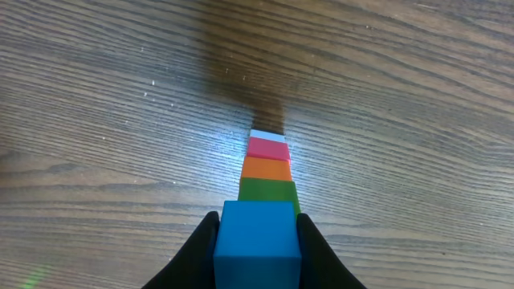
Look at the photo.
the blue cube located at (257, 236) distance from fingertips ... 2.1 centimeters
